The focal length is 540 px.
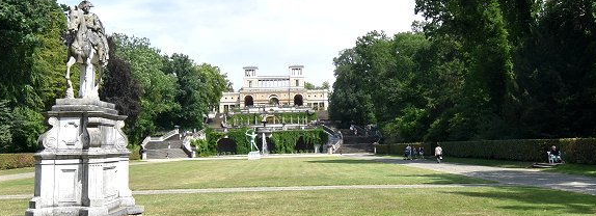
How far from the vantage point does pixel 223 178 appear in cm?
2154

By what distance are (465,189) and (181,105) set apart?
59.5 m

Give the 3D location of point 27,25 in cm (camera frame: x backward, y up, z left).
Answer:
(-2957, 453, 1484)

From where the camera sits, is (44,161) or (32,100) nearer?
(44,161)

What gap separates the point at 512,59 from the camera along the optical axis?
110 ft

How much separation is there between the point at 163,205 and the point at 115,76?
38121 mm

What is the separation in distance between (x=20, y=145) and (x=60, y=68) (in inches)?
269

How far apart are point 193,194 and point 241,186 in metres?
2.85

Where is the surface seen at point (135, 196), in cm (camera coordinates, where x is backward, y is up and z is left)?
(-1422, -234, 428)

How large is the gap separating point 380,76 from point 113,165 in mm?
52449

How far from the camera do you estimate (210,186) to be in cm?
1707

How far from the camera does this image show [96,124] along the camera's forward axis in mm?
9324

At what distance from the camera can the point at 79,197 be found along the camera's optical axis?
908 centimetres

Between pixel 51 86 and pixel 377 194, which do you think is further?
pixel 51 86

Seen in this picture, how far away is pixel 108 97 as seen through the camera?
1873 inches

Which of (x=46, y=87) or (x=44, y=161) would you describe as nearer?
(x=44, y=161)

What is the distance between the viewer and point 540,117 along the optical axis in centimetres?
2970

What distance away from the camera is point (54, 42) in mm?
40832

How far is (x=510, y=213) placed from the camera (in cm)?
959

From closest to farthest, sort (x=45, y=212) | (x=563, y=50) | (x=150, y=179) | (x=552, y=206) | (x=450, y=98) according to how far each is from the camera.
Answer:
(x=45, y=212), (x=552, y=206), (x=150, y=179), (x=563, y=50), (x=450, y=98)

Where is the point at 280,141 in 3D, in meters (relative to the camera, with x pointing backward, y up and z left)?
(-76.83, -4.82, 2.44)

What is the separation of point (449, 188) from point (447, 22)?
67.0 ft

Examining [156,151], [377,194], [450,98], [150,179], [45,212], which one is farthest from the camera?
[156,151]
